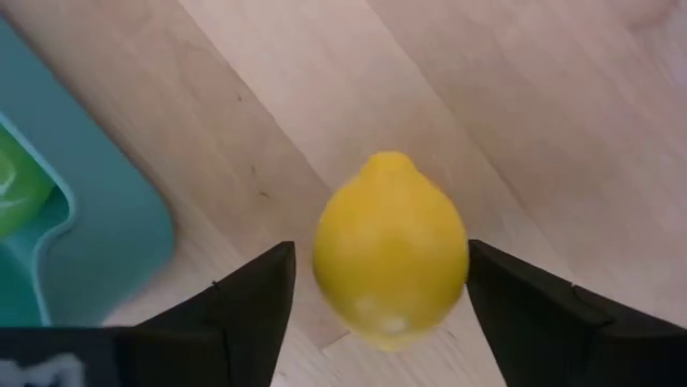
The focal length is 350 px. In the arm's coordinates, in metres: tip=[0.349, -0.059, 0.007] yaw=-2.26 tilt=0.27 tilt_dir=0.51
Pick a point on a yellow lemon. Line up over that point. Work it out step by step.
Yellow lemon: at (390, 249)
Going straight down, the gripper lands at: (378, 254)
Error right in the image ≈ 0.006 m
Error up in the image ≈ 0.010 m
Image right, in the arm's axes = (cos(yaw), sin(yaw)) = (cos(-2.26), sin(-2.26)) = (-0.636, -0.772)
Image up, in the arm's axes = (-sin(yaw), cos(yaw)) = (0.772, -0.636)
Move = error right × image right + error up × image up = 0.006 × (-0.636, -0.772) + 0.010 × (0.772, -0.636) = (0.004, -0.011) m
Goal = tip + move = (0.349, -0.059) + (0.004, -0.011) = (0.353, -0.070) m
Length of the move = √(0.004² + (-0.011)²) = 0.012 m
Lined up before moving (within 0.02 m)? 0.012 < 0.02, so yes
